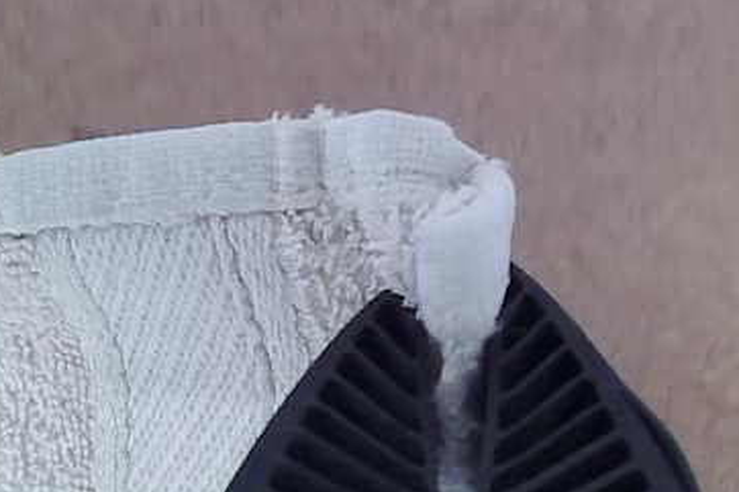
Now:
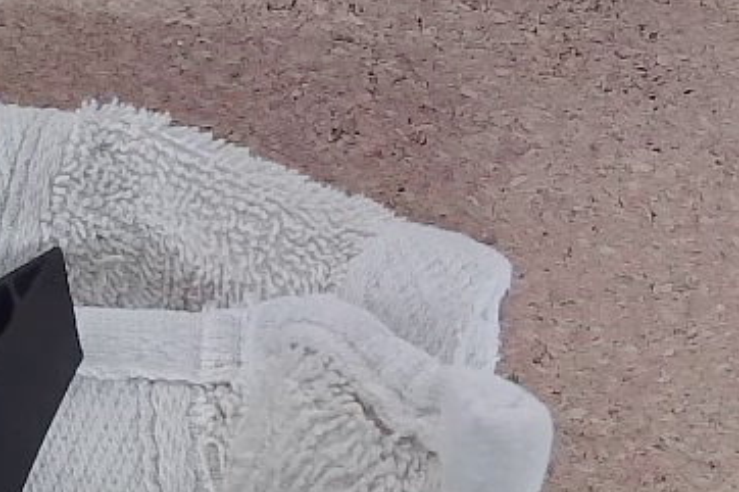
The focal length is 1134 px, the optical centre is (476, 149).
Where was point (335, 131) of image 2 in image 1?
out of view
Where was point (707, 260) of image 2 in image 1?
out of view
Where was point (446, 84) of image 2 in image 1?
out of view
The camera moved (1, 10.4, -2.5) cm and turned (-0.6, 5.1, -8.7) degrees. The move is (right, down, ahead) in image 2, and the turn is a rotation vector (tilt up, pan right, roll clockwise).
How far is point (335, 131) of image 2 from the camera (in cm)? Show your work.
Match in image 1: out of view, so can't triangulate
Depth ≈ 16.3 cm
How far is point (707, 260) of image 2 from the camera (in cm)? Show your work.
Match in image 1: out of view, so can't triangulate
Depth ≈ 16.7 cm
